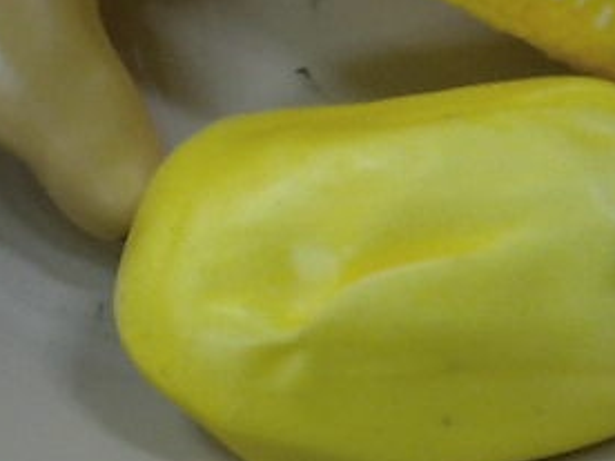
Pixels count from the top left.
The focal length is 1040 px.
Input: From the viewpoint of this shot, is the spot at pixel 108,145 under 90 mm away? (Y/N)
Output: N
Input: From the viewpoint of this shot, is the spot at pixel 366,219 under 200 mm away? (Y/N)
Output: Y
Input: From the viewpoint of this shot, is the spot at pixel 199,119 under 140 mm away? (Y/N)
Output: N
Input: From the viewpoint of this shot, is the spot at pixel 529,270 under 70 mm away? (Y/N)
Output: N
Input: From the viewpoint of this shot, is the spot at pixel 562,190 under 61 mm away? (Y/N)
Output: N
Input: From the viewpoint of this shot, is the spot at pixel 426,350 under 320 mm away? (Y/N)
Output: Y
